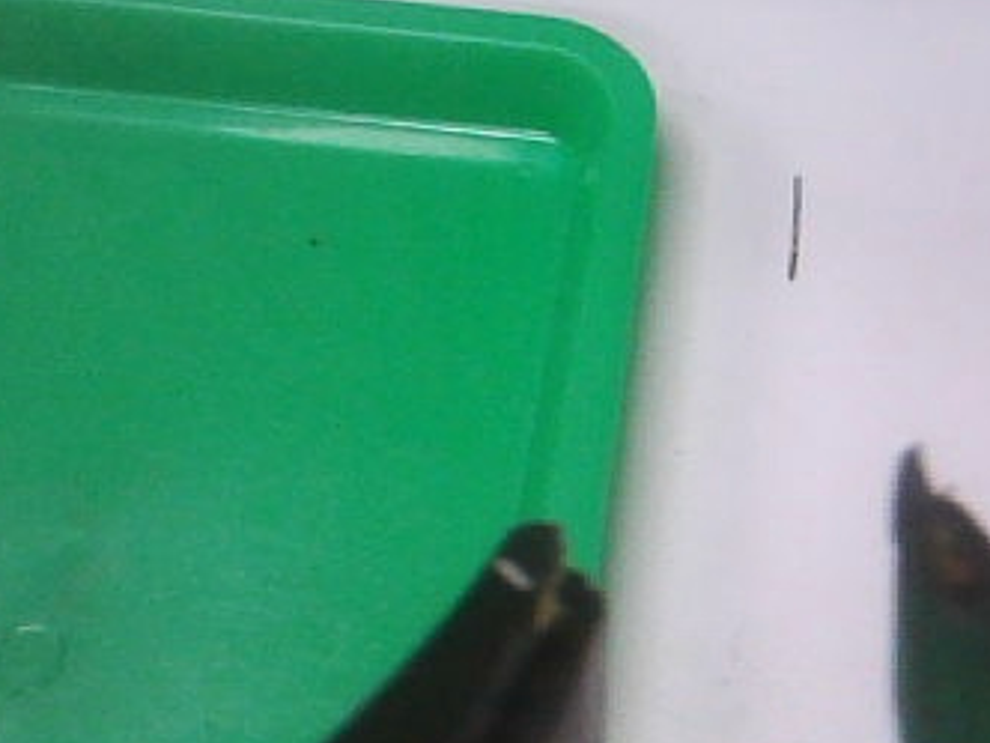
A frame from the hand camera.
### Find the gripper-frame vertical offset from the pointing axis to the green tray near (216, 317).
95 mm down

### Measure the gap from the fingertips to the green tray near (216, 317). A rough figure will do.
approx. 317 mm

